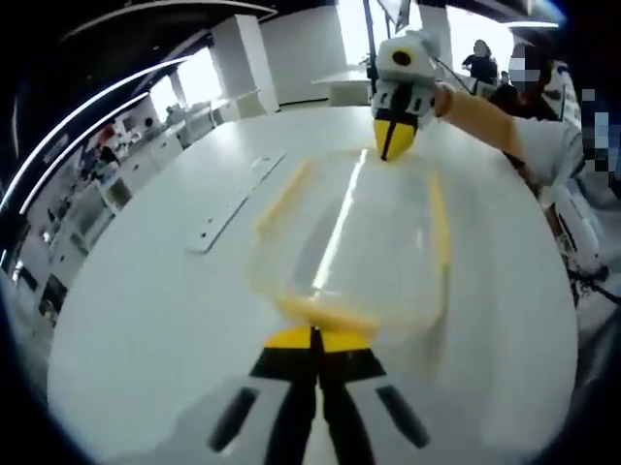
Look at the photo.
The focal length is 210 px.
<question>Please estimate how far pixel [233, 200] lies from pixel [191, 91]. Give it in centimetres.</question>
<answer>593.5</answer>
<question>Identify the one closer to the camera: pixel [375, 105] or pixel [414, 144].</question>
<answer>pixel [375, 105]</answer>
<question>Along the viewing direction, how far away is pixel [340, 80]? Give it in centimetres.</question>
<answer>176.6</answer>
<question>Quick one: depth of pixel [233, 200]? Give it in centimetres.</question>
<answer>35.5</answer>
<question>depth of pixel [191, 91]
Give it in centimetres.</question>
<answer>374.2</answer>
